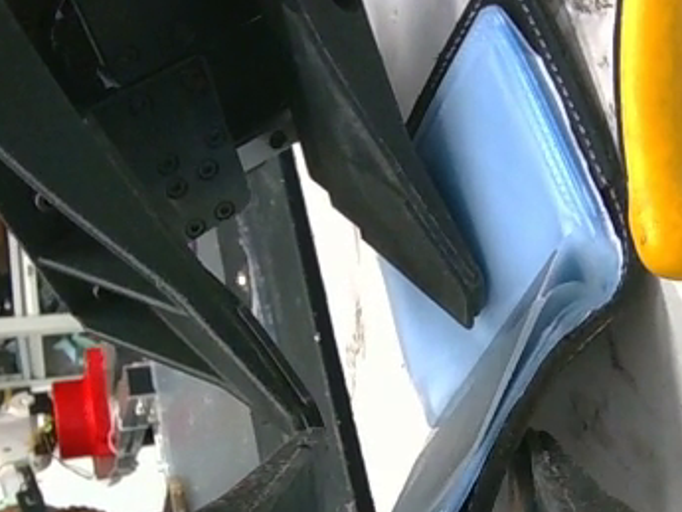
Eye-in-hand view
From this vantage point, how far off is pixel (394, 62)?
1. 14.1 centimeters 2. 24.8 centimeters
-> 2. 24.8 centimeters
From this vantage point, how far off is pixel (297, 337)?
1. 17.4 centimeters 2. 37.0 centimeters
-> 2. 37.0 centimeters
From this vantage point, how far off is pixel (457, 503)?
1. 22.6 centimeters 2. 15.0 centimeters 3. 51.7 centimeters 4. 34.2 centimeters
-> 2. 15.0 centimeters
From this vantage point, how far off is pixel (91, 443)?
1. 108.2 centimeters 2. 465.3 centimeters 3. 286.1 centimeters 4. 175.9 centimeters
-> 1. 108.2 centimeters
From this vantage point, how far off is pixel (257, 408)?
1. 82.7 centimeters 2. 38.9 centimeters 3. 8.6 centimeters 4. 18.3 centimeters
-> 4. 18.3 centimeters
